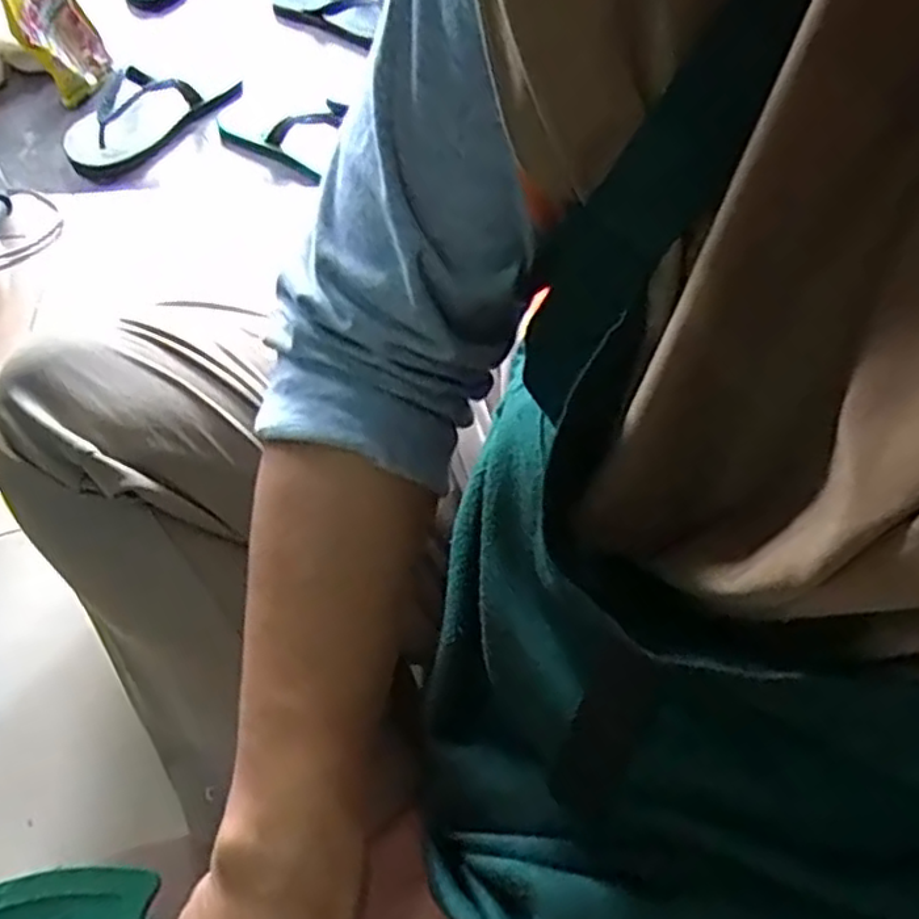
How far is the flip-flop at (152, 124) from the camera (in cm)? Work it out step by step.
Edge pixels: (90, 181), (234, 76)
Physical span ≈ 20.2 cm
Span in pixels = √((234 − 90)² + (181 − 76)²) = 178 px
Focal length ≈ 800 px
Distance = focal length × physical span ÷ span in pixels = 800 × 20.2 ÷ 178 = 90.8 cm
